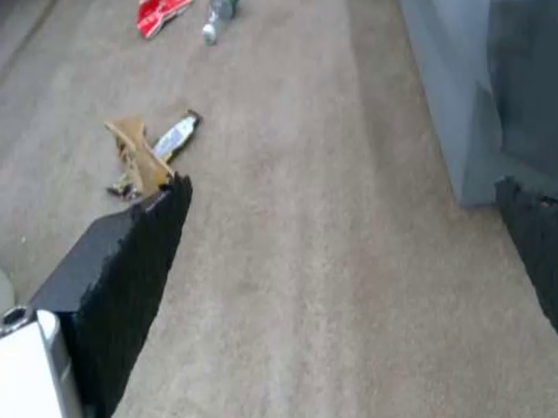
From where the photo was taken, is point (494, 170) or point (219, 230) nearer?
point (494, 170)

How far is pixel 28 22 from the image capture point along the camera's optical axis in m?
1.273

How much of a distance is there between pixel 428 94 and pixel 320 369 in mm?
397

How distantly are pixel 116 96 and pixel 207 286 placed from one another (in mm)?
527

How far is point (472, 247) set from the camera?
0.498 m

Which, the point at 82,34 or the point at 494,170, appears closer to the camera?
the point at 494,170

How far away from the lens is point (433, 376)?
1.412 ft

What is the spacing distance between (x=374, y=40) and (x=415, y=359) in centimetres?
54.3

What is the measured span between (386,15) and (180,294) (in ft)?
2.082

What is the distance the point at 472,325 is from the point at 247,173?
16.01 inches

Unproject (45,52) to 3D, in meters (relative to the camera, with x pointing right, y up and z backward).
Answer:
(-0.671, 0.340, -1.131)

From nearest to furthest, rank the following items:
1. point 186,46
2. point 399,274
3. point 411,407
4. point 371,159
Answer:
1. point 411,407
2. point 399,274
3. point 371,159
4. point 186,46

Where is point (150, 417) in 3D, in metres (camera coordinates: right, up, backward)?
(-0.160, -0.198, -0.496)

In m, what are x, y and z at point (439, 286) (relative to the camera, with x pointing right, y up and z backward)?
(0.214, -0.078, -0.483)

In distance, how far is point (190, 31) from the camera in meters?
1.005

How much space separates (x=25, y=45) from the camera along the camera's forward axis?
1.193 metres

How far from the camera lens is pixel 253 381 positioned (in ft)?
1.591

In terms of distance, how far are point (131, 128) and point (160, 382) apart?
1.233ft

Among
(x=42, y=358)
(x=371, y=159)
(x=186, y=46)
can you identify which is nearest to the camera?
(x=42, y=358)

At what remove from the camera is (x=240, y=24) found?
965mm

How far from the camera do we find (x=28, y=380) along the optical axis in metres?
0.066

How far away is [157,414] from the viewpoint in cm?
49.6

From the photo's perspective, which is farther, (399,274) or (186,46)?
(186,46)
